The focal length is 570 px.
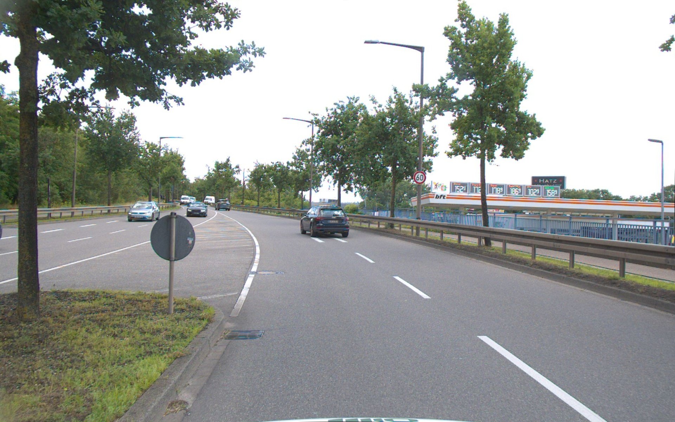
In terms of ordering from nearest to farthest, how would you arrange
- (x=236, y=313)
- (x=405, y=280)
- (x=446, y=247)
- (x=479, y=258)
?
(x=236, y=313)
(x=405, y=280)
(x=479, y=258)
(x=446, y=247)

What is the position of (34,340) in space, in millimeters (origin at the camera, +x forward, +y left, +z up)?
(6070, 3299, -1356)

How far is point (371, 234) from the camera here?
2945 centimetres

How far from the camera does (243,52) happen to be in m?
8.87

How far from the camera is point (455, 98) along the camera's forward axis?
19556 millimetres

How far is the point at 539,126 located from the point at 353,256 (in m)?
8.14

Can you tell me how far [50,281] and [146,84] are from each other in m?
6.78

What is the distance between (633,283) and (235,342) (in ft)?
23.6

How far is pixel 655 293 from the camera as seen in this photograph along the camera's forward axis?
9096 millimetres

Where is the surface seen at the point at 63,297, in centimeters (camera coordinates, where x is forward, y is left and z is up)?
(909, 447, -137)

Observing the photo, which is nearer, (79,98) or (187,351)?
(187,351)

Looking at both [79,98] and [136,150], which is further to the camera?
[136,150]

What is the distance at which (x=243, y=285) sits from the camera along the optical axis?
11689 mm

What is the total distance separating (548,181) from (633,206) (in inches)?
304

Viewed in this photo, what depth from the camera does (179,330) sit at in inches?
255

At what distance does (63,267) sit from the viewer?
15.0 metres

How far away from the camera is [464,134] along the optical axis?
1966cm

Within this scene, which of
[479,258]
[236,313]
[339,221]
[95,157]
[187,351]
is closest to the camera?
[187,351]

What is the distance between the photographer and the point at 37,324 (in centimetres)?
672

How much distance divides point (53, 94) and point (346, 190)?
40.0m

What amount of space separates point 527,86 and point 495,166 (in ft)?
10.7

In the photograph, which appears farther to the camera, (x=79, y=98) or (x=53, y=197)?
(x=53, y=197)

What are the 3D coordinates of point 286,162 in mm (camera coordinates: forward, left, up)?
(67652, 6750, 5124)
